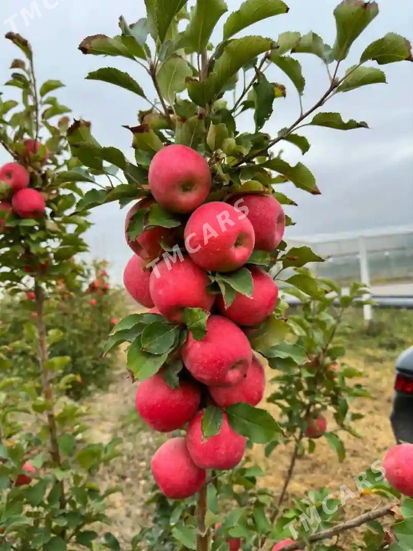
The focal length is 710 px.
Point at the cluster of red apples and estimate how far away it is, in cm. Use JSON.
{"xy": [226, 324], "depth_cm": 75.9}
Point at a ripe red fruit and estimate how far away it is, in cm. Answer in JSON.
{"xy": [218, 353], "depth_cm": 72.5}
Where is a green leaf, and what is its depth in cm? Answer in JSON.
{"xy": [227, 67], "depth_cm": 74.2}
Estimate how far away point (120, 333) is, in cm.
79.8
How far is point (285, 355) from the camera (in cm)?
83.3
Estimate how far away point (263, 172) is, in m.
0.791
